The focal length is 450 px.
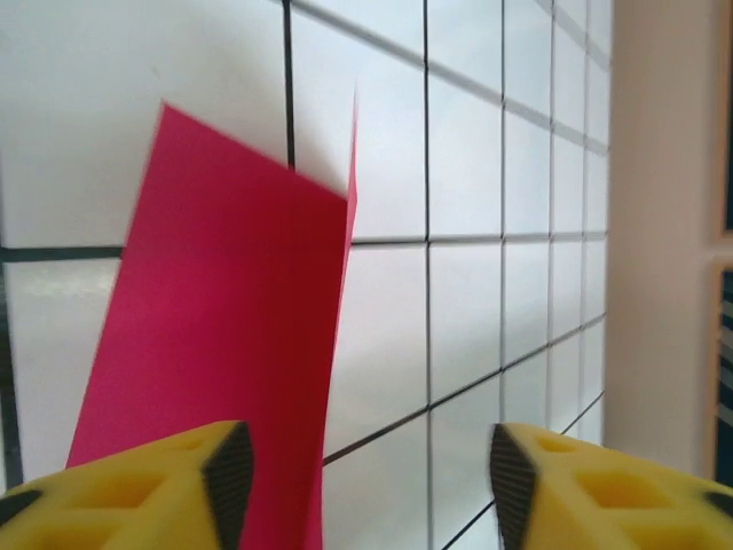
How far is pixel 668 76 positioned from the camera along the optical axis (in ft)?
1.803

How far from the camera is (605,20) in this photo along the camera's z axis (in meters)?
0.518

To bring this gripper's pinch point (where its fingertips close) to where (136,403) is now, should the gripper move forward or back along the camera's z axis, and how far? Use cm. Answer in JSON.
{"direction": "forward", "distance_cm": 5.1}

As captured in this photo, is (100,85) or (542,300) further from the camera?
(542,300)

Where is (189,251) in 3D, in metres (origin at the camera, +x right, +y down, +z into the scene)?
(-0.061, -0.009, 0.157)

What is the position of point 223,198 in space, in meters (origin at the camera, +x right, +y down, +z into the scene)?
(-0.051, -0.029, 0.166)

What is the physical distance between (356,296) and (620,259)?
0.509 meters

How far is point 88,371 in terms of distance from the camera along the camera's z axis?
0.134 meters

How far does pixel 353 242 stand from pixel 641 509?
0.170 meters

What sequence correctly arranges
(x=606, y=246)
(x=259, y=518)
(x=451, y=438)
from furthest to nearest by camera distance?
(x=606, y=246) → (x=451, y=438) → (x=259, y=518)

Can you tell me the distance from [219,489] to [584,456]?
0.208 feet

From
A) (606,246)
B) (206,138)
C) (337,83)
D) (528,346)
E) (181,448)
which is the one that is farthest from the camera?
(606,246)

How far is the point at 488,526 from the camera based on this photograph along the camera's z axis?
342mm

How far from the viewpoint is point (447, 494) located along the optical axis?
11.55 inches

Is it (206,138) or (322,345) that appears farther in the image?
(322,345)

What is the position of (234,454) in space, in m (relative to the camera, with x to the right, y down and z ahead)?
(-0.026, 0.035, 0.089)

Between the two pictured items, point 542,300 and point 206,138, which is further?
point 542,300

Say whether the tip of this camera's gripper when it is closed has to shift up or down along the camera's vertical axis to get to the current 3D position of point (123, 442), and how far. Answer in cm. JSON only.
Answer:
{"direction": "down", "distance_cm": 1.8}

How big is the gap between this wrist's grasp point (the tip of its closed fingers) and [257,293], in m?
0.099

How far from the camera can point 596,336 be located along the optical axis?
1.767ft

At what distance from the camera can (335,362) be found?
0.212m

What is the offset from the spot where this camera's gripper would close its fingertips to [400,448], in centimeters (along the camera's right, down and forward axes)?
(1.9, 6.2, 16.0)

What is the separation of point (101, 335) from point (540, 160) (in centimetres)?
36.0

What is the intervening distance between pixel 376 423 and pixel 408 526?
77 mm

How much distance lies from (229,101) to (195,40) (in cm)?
2.2

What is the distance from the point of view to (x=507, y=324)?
0.352m

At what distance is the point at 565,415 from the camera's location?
46.6 centimetres
